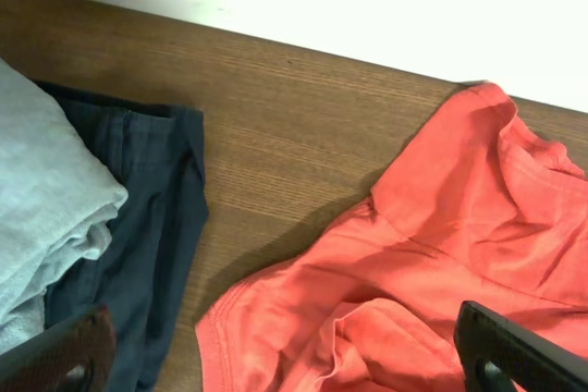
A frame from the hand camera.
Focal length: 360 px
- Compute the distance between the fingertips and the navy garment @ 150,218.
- 0.186 m.
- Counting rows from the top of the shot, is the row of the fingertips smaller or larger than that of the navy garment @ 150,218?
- Larger.
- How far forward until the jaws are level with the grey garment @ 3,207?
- 0.099 m.
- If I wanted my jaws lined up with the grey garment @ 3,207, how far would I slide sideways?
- Left by 0.156 m.
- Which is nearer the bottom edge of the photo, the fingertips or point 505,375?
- Point 505,375.
